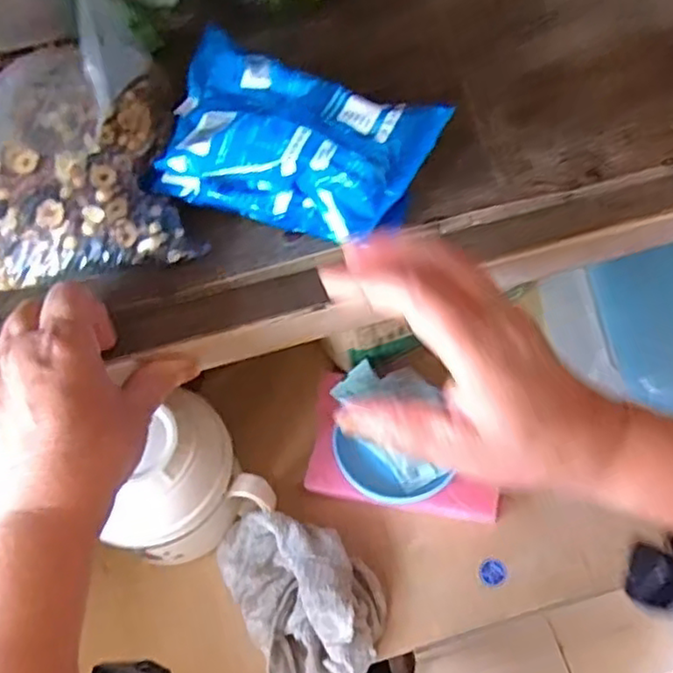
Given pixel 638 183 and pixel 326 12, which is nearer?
pixel 638 183

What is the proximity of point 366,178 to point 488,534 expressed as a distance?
1.205 feet

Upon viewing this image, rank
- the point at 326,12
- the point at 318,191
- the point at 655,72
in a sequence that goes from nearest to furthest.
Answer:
the point at 318,191 → the point at 655,72 → the point at 326,12

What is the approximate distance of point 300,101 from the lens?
390 millimetres

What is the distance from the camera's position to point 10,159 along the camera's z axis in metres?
0.406

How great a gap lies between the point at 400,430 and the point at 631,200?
0.217m

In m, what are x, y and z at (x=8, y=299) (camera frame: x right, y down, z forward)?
(-0.197, -0.022, 0.414)

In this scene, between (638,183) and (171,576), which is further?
(171,576)

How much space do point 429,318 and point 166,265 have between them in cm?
18.4

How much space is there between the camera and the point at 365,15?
0.527 meters

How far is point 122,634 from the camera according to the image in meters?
0.626

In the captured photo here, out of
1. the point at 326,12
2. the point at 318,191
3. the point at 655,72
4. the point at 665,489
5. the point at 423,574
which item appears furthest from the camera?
the point at 423,574

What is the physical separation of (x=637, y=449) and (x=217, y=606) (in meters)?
0.476

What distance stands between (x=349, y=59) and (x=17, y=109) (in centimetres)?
23.2

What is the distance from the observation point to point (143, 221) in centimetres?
40.3

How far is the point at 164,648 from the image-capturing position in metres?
0.633

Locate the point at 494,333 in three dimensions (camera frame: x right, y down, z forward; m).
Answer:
(0.070, -0.001, 0.299)

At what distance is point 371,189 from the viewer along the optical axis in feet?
1.274

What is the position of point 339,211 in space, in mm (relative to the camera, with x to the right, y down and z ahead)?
(2, -71, 390)

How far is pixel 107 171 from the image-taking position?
15.97 inches

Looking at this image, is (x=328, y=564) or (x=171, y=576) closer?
(x=328, y=564)

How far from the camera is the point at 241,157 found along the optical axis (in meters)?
0.388

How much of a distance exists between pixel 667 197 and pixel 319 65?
0.865ft
